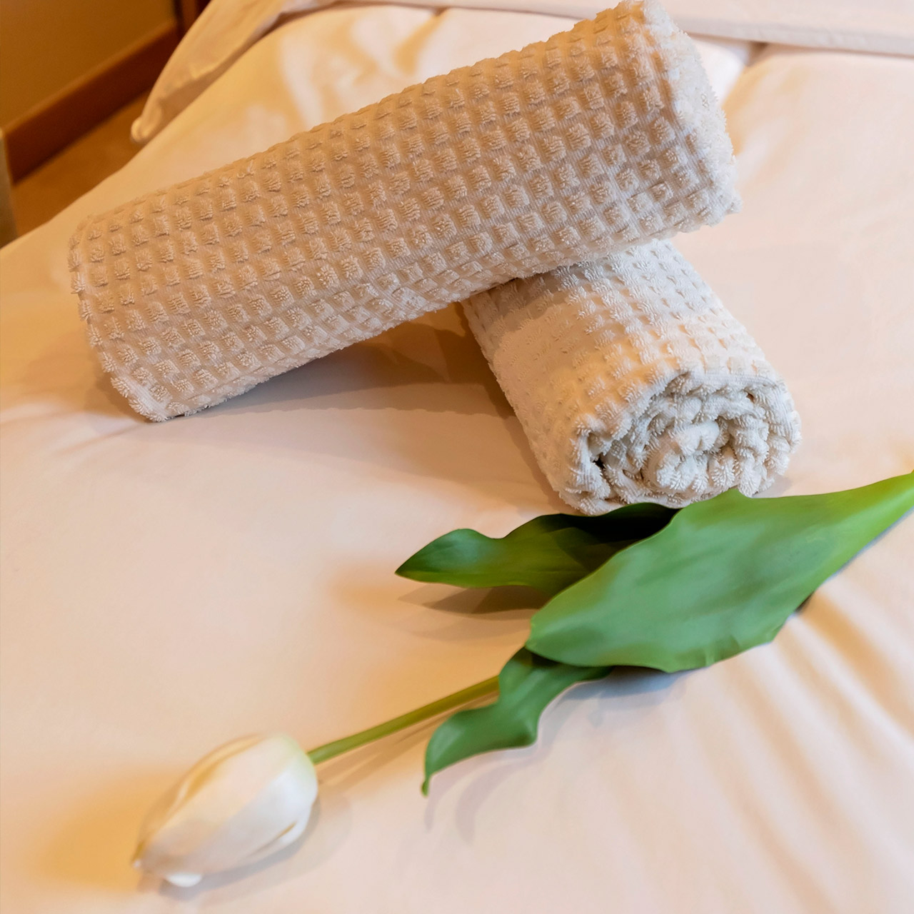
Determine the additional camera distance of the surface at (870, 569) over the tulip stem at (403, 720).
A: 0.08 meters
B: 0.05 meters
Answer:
A
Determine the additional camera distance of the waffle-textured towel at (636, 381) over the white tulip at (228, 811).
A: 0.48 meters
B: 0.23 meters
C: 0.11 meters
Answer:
C
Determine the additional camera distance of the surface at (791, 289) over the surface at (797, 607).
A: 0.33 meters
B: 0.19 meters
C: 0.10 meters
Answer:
B
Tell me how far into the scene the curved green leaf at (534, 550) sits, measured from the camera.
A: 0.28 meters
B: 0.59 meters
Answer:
B
